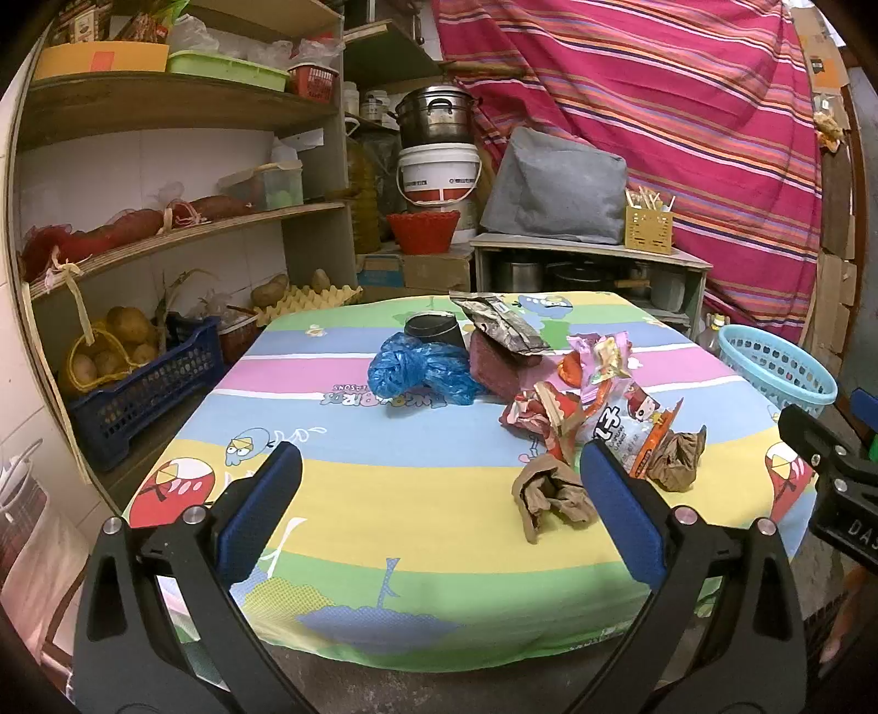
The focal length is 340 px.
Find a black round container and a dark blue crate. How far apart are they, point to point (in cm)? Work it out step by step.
Black round container: at (425, 325), depth ≈ 36.0 cm
Dark blue crate: at (159, 380), depth ≈ 41.5 cm
Offset across the image ≈ 44.8 cm
Depth offset = 41.5 − 36.0 = 5.5 cm
Total distance = √(offset across the image² + depth offset²) = √(44.8² + 5.5²) = 45.1 cm
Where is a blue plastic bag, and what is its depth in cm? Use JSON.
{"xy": [406, 363], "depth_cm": 31.8}
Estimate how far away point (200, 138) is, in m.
0.578
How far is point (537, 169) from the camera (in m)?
0.919
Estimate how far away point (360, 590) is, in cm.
16.3
